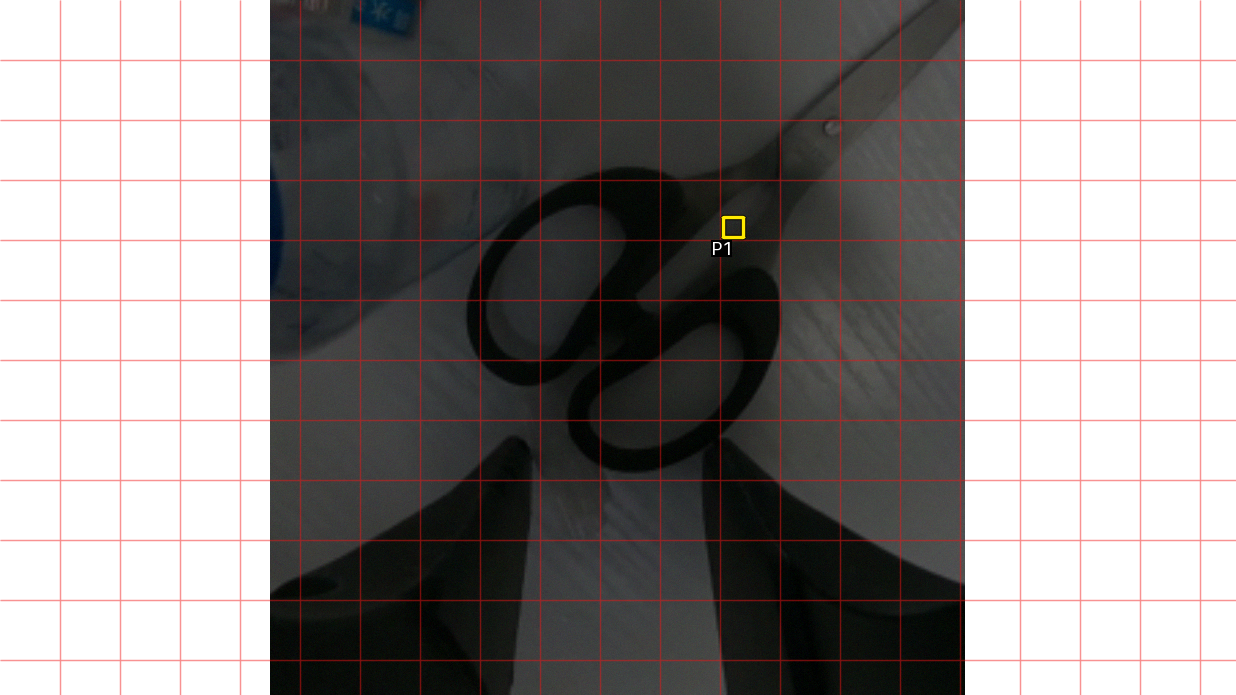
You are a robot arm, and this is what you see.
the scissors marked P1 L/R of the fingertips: Right.
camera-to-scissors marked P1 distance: 0.13 m.
